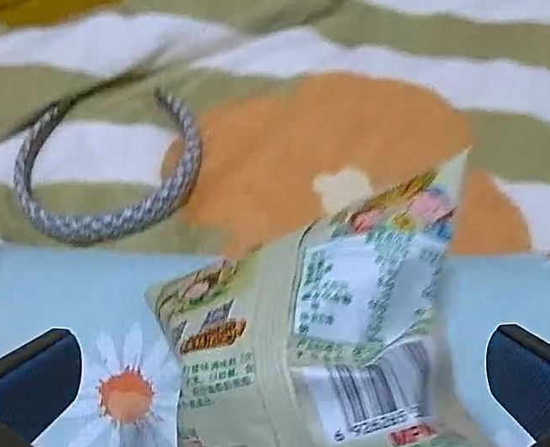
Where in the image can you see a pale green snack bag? (x=331, y=347)
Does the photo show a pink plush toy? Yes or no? No
